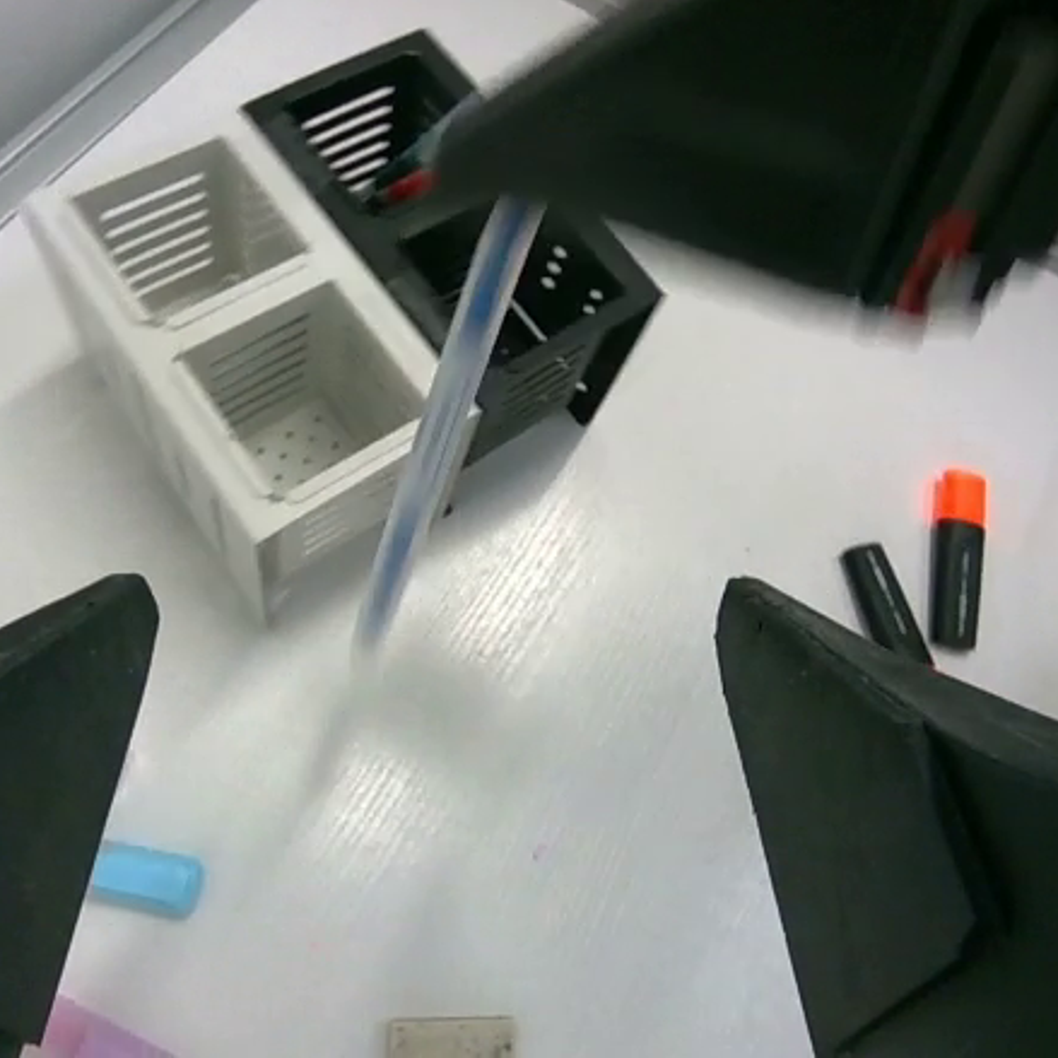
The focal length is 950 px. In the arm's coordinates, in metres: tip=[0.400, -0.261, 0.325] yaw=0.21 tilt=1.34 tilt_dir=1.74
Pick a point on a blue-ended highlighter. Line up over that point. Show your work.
Blue-ended highlighter: at (157, 883)
Going straight down, the gripper lands at: (363, 825)
Offset right in the image ≈ -0.087 m
Offset up in the image ≈ -0.026 m
Image right, in the arm's axes = (cos(yaw), sin(yaw)) = (cos(0.21), sin(0.21)) = (0.978, 0.208)
Image up, in the arm's axes = (-sin(yaw), cos(yaw)) = (-0.208, 0.978)
Move = offset right × image right + offset up × image up = -0.087 × (0.978, 0.208) + (-0.026) × (-0.208, 0.978) = (-0.080, -0.044) m
Goal = tip + move = (0.400, -0.261) + (-0.080, -0.044) = (0.320, -0.305) m
Length of the move = √((-0.080)² + (-0.044)²) = 0.091 m
Lined up to begin with (within 0.02 m)? 0.091 ≥ 0.02, so no
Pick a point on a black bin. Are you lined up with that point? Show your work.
Black bin: at (345, 119)
Going straight down, the gripper lands at: (363, 825)
Offset right in the image ≈ -0.026 m
Offset up in the image ≈ 0.323 m
Image right, in the arm's axes = (cos(yaw), sin(yaw)) = (cos(0.21), sin(0.21)) = (0.978, 0.208)
Image up, in the arm's axes = (-sin(yaw), cos(yaw)) = (-0.208, 0.978)
Move = offset right × image right + offset up × image up = -0.026 × (0.978, 0.208) + 0.323 × (-0.208, 0.978) = (-0.093, 0.310) m
Goal = tip + move = (0.400, -0.261) + (-0.093, 0.310) = (0.307, 0.049) m
Length of the move = √((-0.093)² + 0.310²) = 0.324 m
Lined up (within 0.02 m)? 0.324 ≥ 0.02, so no
